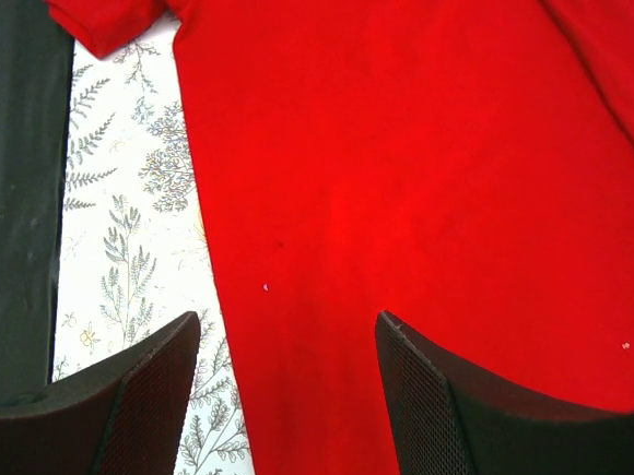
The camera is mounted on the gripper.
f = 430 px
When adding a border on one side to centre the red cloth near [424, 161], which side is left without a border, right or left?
Left
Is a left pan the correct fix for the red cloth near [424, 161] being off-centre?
No
